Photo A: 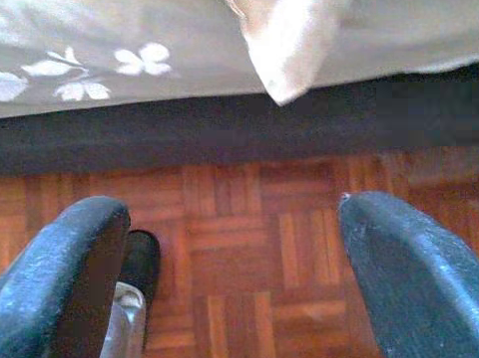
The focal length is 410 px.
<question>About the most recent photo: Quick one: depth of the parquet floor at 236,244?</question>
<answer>70 centimeters</answer>
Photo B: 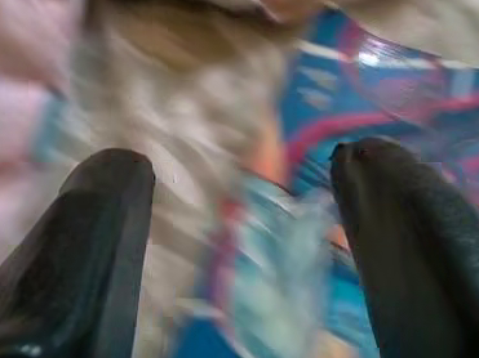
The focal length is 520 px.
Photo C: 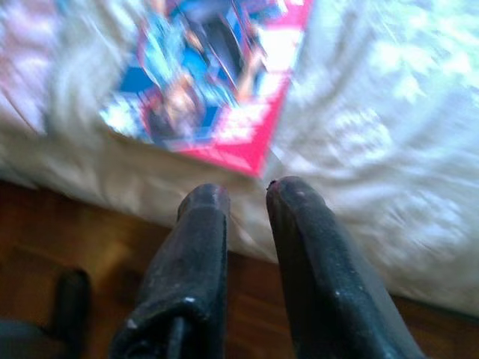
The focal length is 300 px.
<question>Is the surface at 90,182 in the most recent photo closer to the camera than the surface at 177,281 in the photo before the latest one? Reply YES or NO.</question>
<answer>NO</answer>
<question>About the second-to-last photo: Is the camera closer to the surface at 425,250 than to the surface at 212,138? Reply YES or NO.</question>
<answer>YES</answer>
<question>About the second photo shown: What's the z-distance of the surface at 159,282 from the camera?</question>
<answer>17 centimeters</answer>
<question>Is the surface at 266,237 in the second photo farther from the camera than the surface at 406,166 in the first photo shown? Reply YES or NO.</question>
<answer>NO</answer>
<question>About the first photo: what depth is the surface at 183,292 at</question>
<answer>68 centimeters</answer>
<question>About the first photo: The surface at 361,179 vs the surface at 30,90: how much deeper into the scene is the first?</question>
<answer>41 centimeters</answer>
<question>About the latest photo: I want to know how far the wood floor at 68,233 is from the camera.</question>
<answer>81 centimeters</answer>
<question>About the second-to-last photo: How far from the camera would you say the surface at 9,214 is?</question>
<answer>17 centimeters</answer>
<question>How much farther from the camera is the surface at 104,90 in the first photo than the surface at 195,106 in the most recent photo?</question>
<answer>6 centimeters</answer>
